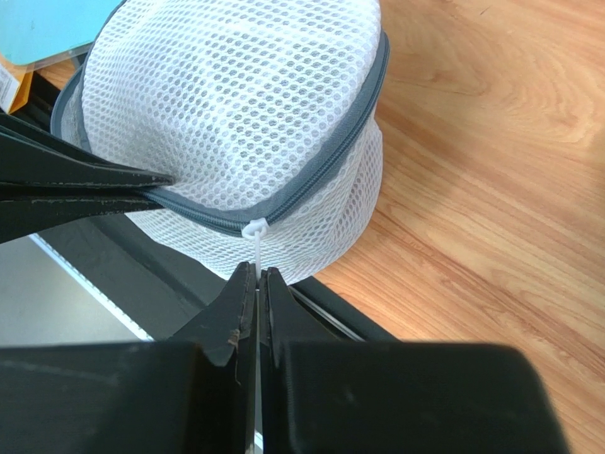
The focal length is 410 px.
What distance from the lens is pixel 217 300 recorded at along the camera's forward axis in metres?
0.105

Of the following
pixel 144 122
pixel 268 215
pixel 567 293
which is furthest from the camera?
pixel 567 293

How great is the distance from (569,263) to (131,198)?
0.814ft

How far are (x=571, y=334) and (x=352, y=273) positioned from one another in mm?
135

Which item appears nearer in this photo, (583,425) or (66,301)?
(583,425)

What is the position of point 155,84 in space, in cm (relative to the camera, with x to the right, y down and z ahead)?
(-6.4, -6.2, 17.1)

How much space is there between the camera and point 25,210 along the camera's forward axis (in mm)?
122

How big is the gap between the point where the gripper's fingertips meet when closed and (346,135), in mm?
60

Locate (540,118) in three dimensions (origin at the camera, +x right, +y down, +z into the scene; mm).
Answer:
(137, -63, 249)

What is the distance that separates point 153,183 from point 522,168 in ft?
0.703

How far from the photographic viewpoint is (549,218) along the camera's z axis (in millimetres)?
255

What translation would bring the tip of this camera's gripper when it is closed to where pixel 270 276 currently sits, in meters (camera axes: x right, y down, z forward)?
(0.006, -0.002, -0.023)

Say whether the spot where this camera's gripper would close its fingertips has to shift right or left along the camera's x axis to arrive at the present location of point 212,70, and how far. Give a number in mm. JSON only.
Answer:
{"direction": "left", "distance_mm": 21}

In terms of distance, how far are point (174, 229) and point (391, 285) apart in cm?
16.9

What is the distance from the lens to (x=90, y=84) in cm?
18.3

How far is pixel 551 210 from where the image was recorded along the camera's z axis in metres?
0.254

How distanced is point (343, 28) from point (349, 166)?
0.052 m

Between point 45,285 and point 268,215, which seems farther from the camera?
point 45,285

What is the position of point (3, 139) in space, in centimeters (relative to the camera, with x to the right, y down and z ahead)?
(-9.0, -2.6, 11.3)

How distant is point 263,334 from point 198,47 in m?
0.132

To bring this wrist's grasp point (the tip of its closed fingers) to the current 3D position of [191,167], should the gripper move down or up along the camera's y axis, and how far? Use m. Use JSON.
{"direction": "up", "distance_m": 0.041}

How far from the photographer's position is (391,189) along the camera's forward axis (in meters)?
0.282

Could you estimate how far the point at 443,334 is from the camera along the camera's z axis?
28.6 centimetres

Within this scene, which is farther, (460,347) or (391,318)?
(391,318)

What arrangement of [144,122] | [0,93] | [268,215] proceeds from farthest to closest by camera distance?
1. [0,93]
2. [144,122]
3. [268,215]

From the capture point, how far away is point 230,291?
111mm

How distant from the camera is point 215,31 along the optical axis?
167 millimetres
